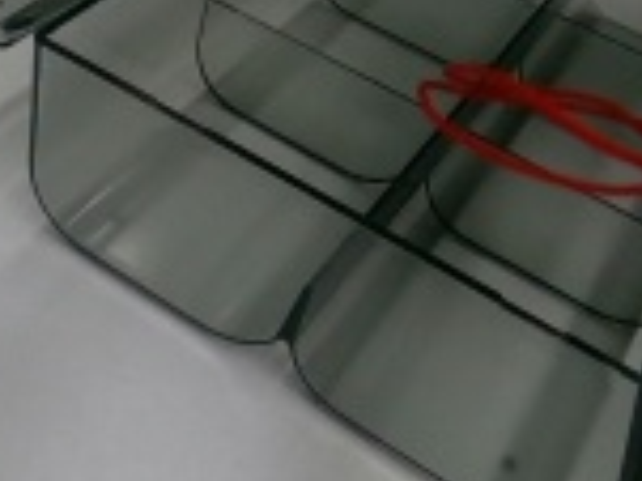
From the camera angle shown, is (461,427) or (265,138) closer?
(461,427)

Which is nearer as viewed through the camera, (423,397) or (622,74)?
(423,397)

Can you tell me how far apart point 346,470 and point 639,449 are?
0.313ft

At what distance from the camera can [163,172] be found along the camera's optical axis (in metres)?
0.16

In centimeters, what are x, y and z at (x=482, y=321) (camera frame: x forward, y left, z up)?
(14.5, -2.3, -1.2)

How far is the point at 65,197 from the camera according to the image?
0.17 m

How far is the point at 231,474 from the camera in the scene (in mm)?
163

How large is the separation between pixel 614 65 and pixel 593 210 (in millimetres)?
62

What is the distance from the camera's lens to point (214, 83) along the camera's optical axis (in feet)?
0.75

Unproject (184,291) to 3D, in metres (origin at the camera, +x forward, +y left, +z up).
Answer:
(0.176, 0.026, -0.010)

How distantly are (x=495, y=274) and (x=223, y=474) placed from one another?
0.08 metres

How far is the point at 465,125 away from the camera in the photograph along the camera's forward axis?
237mm

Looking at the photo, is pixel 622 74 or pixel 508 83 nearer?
pixel 508 83

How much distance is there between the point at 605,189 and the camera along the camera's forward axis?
0.799ft

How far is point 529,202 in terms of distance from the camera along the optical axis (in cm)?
23.7

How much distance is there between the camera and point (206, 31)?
0.22 m

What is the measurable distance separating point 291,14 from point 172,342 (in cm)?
11.4
